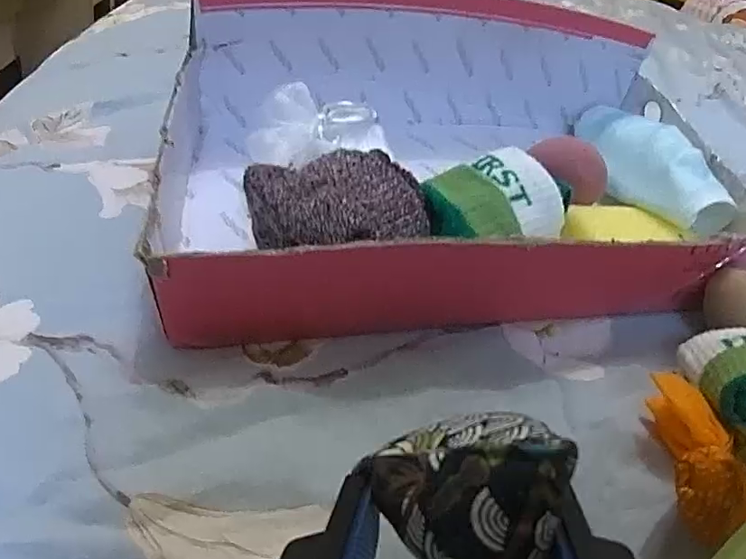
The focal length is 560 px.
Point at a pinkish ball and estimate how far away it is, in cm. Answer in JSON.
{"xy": [567, 159], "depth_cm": 25.6}
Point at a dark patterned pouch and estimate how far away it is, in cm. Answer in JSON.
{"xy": [472, 493], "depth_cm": 9.6}
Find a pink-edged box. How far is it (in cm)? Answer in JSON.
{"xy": [437, 57], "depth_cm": 29.2}
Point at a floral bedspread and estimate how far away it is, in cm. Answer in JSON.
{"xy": [35, 469], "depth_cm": 14.3}
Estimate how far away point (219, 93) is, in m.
0.27
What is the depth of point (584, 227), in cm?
25.0
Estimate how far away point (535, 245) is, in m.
0.19
